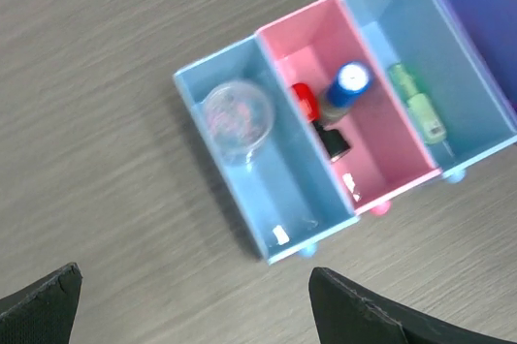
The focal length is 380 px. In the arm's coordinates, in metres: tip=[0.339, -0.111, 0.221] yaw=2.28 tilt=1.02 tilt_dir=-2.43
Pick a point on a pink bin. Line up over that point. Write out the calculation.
Pink bin: pixel (310, 42)
Spot straight below the gripper: (205, 277)
Gap right in the image ≈ 0.102 m
Gap up in the image ≈ 0.220 m
Image right, in the arm's axes = (cos(yaw), sin(yaw)) = (cos(2.28), sin(2.28)) = (-0.651, 0.759)
Image up, in the arm's axes = (-sin(yaw), cos(yaw)) = (-0.759, -0.651)
Move = gap right × image right + gap up × image up = 0.102 × (-0.651, 0.759) + 0.220 × (-0.759, -0.651) = (-0.233, -0.066) m
Target = tip + move = (0.339, -0.111) + (-0.233, -0.066) = (0.106, -0.177) m
Length of the move = √((-0.233)² + (-0.066)²) = 0.242 m
Lined up before the move (within 0.02 m)? 0.242 ≥ 0.02, so no
